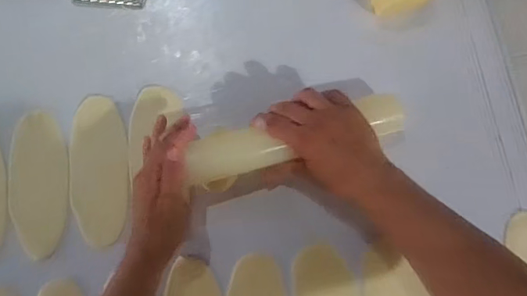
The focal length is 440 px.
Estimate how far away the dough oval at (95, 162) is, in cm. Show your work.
Endpoints: (99, 95), (99, 248)
Physical size ≈ 19.7 cm
Apparent size = 248 - 95 = 153 px
Depth = focal length * physical size / apparent size = 440 * 19.7 / 153 = 56.7 cm
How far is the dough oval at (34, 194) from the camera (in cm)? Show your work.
Endpoints: (38, 110), (38, 259)
Physical size ≈ 19.3 cm
Apparent size = 259 - 110 = 149 px
Depth = focal length * physical size / apparent size = 440 * 19.3 / 149 = 57.0 cm
